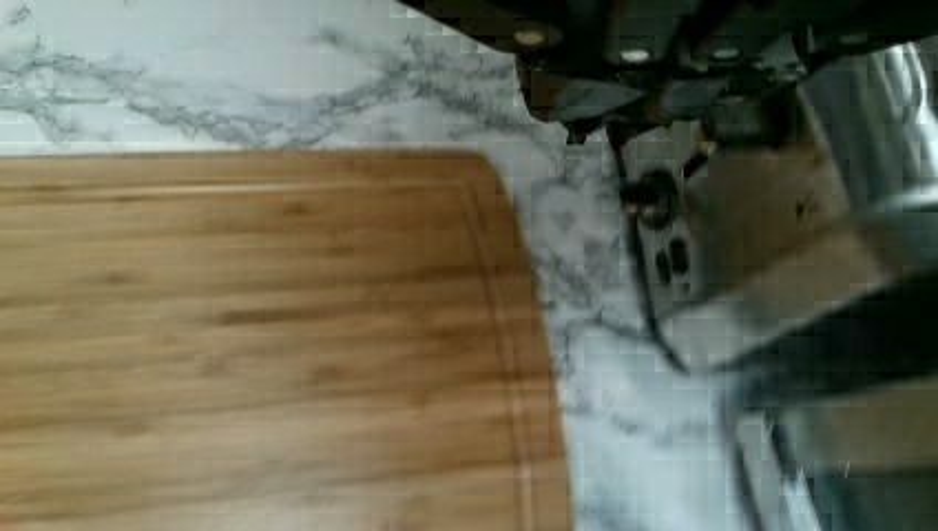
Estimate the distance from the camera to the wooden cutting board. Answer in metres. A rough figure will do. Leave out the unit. 0.31
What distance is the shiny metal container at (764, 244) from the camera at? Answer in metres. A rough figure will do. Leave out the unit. 0.26
